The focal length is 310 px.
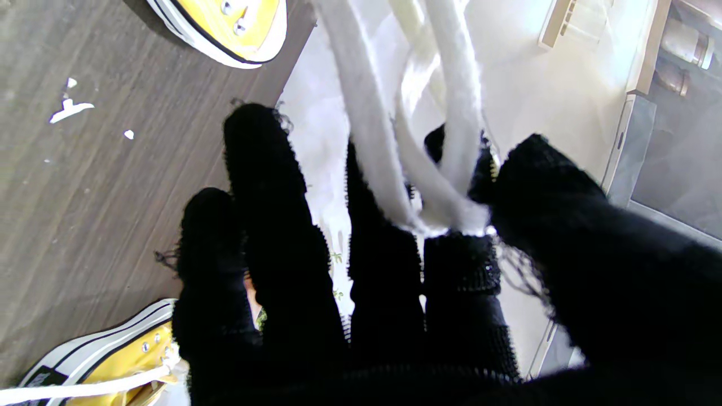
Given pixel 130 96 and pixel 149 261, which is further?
pixel 149 261

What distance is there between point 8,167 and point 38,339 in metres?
0.133

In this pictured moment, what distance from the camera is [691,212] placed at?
535 mm

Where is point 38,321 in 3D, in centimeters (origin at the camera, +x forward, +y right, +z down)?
(18.6, -19.7, 7.0)

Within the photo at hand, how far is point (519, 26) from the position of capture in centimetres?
53.1

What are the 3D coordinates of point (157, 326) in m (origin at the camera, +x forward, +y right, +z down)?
(0.335, -0.220, 0.129)

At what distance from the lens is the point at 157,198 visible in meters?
0.270

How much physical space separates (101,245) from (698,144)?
830mm

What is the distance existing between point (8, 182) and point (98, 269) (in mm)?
120

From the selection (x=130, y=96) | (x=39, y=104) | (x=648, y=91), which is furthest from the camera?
(x=648, y=91)

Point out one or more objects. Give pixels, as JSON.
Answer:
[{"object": "lace strands", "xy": [367, 112]}]

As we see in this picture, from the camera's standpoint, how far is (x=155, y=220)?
11.15 inches

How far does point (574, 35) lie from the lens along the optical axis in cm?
53.5

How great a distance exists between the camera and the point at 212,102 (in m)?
0.287

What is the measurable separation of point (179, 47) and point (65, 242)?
0.462 feet

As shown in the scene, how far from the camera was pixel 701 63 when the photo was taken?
0.522 metres

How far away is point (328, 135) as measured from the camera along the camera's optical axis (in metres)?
0.486

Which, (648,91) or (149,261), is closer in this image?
(149,261)
